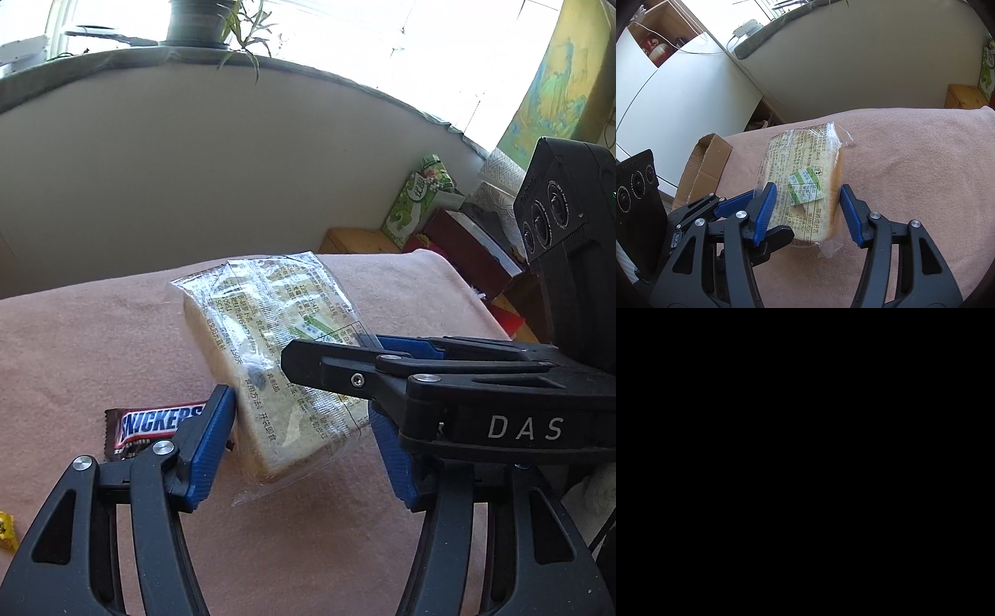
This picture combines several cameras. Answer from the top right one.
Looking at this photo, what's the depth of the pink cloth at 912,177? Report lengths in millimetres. Estimated at 128 mm.
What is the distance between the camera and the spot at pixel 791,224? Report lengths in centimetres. Depth: 10.3 cm.
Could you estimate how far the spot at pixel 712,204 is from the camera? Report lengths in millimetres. 122 mm or so.
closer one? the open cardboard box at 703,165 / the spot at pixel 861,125 It's the spot at pixel 861,125.
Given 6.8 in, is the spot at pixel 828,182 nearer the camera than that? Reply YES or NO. YES
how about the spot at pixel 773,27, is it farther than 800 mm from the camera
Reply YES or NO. NO
